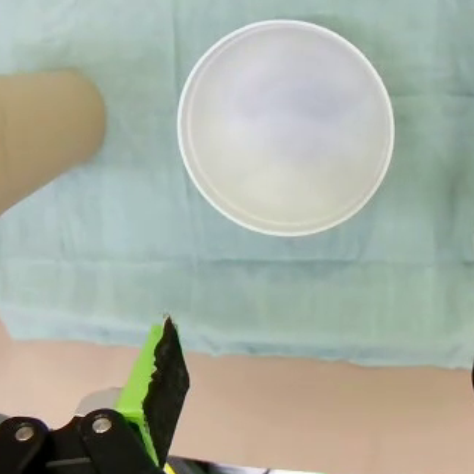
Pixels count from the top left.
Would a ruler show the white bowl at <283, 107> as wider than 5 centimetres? yes
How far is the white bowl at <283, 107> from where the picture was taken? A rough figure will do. The depth is 0.31 metres.
